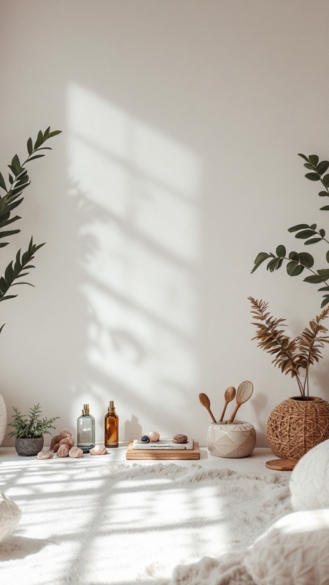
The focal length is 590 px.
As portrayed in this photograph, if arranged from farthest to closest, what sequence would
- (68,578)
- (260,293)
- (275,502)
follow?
(260,293)
(275,502)
(68,578)

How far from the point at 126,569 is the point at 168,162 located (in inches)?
74.1

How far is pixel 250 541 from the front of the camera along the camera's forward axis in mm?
1492

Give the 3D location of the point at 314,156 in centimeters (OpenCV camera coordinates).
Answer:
(66, -59, 257)

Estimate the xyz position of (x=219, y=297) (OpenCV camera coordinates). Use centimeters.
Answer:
(26, 2, 273)

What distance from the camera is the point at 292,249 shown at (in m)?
2.72

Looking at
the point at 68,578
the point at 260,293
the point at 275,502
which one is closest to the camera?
the point at 68,578

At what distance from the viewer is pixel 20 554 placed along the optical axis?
1451 mm

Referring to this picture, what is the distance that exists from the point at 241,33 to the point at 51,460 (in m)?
2.12

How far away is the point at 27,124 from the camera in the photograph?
2805mm

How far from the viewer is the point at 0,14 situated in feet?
9.24

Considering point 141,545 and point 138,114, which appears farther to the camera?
point 138,114

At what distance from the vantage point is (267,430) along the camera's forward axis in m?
2.48

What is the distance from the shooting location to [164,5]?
280cm

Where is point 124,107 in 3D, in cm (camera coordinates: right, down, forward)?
(-19, -88, 278)

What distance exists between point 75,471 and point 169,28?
2.04 m

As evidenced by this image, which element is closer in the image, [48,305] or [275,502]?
[275,502]

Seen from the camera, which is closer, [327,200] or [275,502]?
[275,502]

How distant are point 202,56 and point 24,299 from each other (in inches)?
56.0

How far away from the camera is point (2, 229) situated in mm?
2811

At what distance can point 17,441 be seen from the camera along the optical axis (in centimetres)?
255

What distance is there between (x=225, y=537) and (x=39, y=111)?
2107 mm

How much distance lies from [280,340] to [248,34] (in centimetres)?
144
